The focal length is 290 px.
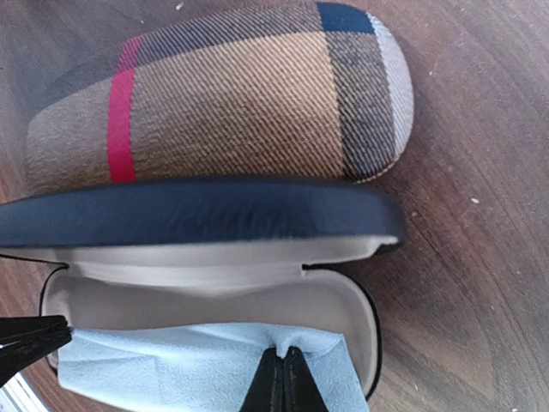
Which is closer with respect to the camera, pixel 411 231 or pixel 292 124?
pixel 292 124

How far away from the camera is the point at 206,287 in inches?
4.04

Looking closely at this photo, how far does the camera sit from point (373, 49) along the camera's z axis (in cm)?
7.3

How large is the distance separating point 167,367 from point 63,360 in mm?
60

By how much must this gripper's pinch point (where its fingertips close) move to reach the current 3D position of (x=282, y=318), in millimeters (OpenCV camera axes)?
(0, -16, 1)

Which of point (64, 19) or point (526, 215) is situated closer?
point (526, 215)

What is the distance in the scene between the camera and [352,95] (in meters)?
0.072

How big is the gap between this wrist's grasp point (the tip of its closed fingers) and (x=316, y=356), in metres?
0.014

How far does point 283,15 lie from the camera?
76 millimetres

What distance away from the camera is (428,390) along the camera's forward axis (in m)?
0.106

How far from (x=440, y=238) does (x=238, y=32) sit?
10.4 centimetres

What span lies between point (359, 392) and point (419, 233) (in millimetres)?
63

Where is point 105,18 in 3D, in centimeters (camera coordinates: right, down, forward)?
(-9.9, -10.5, 12.1)

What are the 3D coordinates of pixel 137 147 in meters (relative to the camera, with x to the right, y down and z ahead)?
(-0.041, -0.016, 0.077)

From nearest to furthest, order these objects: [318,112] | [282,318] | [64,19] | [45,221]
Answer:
[45,221], [318,112], [282,318], [64,19]

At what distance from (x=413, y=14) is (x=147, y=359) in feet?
0.603

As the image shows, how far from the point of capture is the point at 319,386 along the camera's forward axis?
82 millimetres

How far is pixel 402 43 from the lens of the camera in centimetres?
10.3

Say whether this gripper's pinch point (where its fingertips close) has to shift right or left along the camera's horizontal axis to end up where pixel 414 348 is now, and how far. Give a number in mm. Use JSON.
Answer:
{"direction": "right", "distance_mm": 57}

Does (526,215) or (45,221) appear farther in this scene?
(526,215)

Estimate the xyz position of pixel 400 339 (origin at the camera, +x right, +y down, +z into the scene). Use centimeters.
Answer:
(5.2, 5.7, 10.7)

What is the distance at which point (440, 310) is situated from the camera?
10.4 cm

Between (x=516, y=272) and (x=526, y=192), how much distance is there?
0.119 feet

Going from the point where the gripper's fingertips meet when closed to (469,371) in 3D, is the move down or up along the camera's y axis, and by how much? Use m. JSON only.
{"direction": "down", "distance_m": 0.026}

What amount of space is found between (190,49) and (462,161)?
108mm

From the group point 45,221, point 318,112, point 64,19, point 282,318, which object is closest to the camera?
point 45,221

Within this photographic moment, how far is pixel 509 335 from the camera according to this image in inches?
3.91
